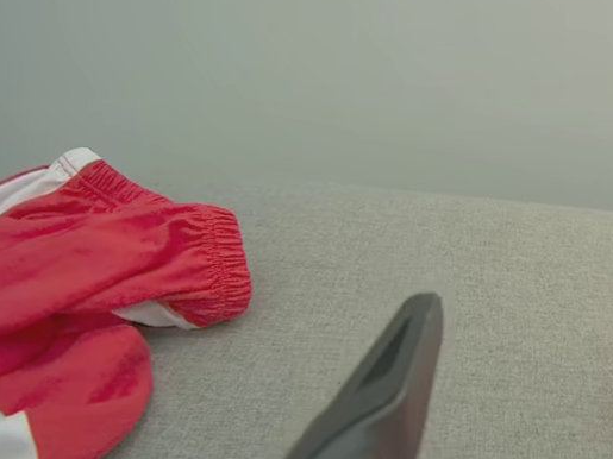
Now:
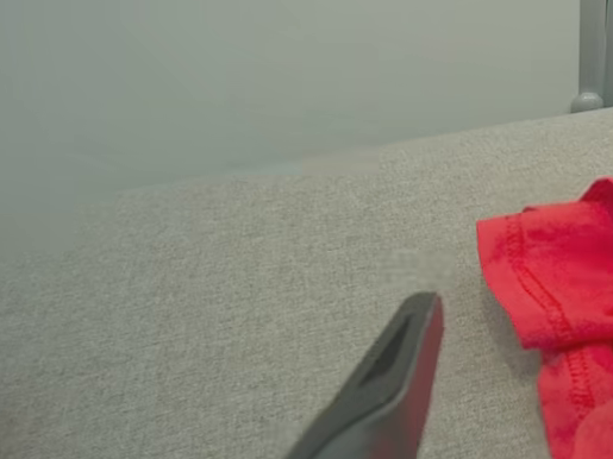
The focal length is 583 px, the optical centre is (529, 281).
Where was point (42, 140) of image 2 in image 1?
[249, 138]
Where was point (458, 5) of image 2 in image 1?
[585, 123]
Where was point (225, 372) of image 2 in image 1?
[398, 289]
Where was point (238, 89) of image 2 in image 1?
[403, 141]
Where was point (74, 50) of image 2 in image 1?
[300, 82]
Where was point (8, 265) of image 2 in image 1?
[256, 200]
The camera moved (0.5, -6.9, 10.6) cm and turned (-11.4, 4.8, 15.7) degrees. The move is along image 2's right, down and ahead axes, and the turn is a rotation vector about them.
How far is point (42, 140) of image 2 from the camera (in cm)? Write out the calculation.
Match in image 1: (249, 138)
Lens distortion: too large to triangulate
Depth ~ 53.3 cm
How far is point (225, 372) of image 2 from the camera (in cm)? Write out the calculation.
Match in image 1: (398, 289)
Lens distortion: small
With the camera's turn undone = (398, 289) rotated by (11.4, -4.8, -15.7) degrees = (336, 216)
Disparity in y = 216 - 372 = -156 px
Pixels from centre = 216 - 281 = -65 px
Depth = (focal length * move down - pixels from centre * move ahead) / disparity = (583 * (-6.9) - (-65) * 10.6) / (-156) = (-4022.7 - (-689)) / (-156) = -3333.7 / (-156) = 21.4 cm
